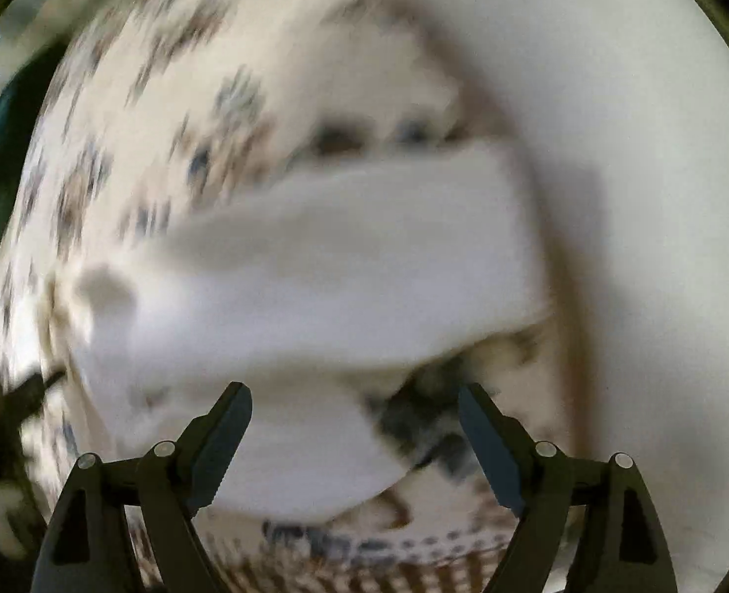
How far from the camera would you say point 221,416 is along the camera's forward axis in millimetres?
86

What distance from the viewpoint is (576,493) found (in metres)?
0.051

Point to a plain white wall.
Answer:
(627, 166)

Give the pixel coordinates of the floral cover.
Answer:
(124,132)

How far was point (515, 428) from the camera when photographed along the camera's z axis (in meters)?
0.080

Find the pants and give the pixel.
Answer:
(336, 265)

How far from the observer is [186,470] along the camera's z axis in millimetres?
56

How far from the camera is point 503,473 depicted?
0.068m

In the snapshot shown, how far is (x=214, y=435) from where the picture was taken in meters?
0.076

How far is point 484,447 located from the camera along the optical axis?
0.283 feet
